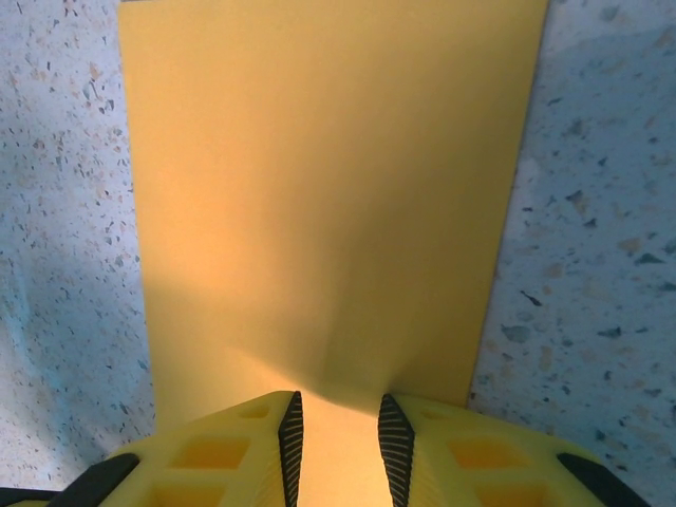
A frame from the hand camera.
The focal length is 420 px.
> Based on this photo, what's the distance between the spot at (392, 373) and the spot at (133, 169)? Report lengths in m.
0.085
> Is distance camera to the spot at (365, 421) smaller than 0.2 meters? (Y/N)
Y
> Estimate the distance between the camera and the spot at (24, 388). Report lengths in m.
0.184
